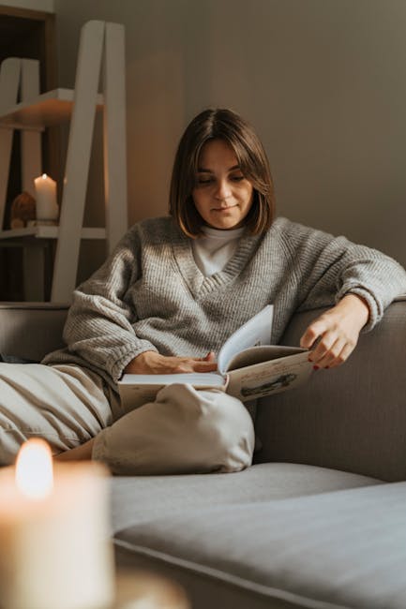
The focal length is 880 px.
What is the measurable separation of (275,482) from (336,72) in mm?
1235

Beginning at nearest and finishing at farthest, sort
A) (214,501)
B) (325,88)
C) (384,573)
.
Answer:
(384,573) < (214,501) < (325,88)

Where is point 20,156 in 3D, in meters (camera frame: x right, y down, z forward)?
(-0.74, -0.59, 3.53)

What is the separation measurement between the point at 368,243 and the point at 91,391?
821mm

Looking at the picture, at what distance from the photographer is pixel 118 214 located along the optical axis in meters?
2.66

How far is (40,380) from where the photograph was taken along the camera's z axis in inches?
63.3

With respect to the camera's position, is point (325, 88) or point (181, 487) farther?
point (325, 88)

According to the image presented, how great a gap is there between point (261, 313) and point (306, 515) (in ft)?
1.90

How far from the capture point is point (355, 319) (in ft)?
4.97

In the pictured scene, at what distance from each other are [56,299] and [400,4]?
49.1 inches

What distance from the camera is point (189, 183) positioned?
1.89m

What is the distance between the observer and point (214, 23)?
2566mm

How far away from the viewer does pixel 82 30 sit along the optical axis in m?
2.59

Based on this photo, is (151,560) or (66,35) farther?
(66,35)

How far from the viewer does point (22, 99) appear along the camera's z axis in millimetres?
3004

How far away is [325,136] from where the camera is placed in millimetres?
2207

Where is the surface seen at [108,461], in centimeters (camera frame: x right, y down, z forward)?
(-15, 26, 142)

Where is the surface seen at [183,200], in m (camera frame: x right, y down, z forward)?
(-0.04, -0.23, 1.90)

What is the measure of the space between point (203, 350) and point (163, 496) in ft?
2.05

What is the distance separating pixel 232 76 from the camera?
250 cm

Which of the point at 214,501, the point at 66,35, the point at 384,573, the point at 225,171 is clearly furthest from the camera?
the point at 66,35

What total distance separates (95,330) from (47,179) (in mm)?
1071

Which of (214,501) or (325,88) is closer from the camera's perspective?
(214,501)
